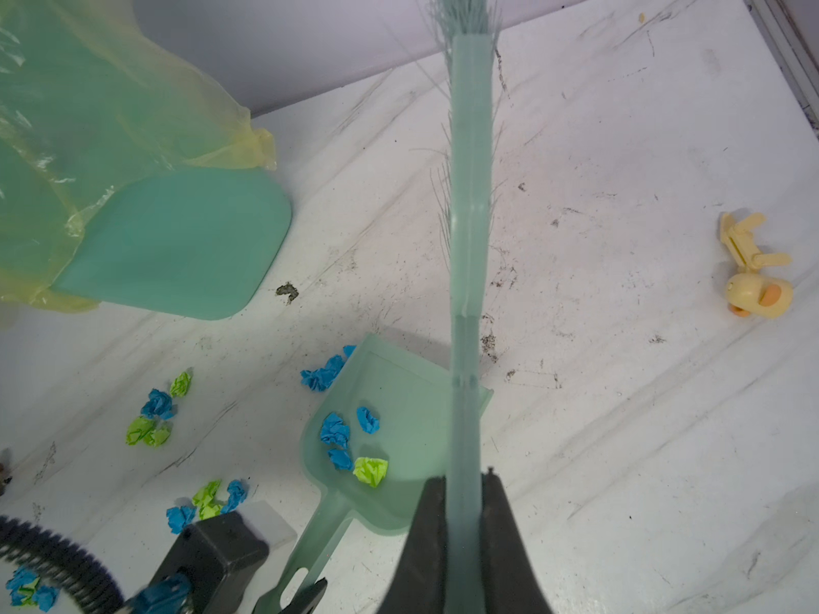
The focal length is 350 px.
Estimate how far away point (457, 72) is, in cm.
9.0
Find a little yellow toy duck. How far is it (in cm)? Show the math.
Pixel: (760, 295)
Opposite edges: (752, 213), (762, 315)
Span in the image = sqrt((762 - 752)^2 + (315 - 213)^2) = 102 px
Actual span ≈ 8.9 cm
Depth = focal length * actual span / span in the image = 350 * 8.9 / 102 = 30.5 cm
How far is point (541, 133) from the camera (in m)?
0.401
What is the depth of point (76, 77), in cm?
22.2
